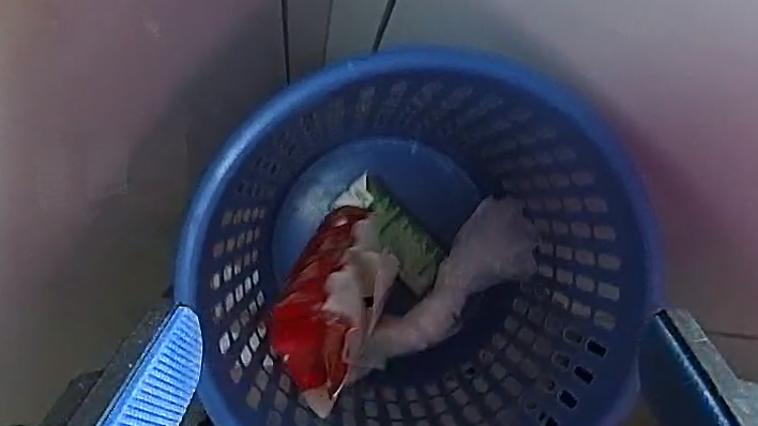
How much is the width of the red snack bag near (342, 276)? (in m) roughly 0.065 m
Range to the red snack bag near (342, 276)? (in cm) roughly 45.1 cm
